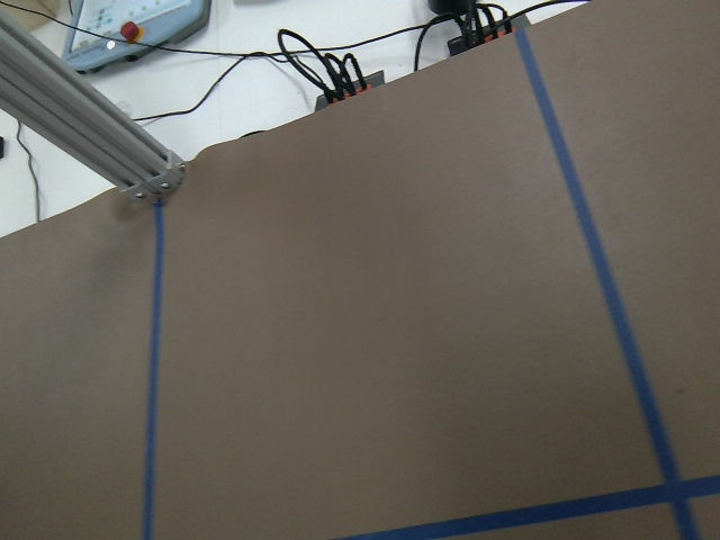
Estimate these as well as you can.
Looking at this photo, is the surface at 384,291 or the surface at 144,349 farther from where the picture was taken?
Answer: surface at 144,349
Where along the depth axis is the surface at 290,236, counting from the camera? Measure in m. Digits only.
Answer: 0.491
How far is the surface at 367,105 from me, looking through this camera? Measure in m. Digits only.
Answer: 0.516
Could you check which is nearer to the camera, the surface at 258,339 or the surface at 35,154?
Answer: surface at 258,339
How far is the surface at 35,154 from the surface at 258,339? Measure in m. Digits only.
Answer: 0.672
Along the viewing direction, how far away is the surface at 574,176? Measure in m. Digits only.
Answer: 0.414
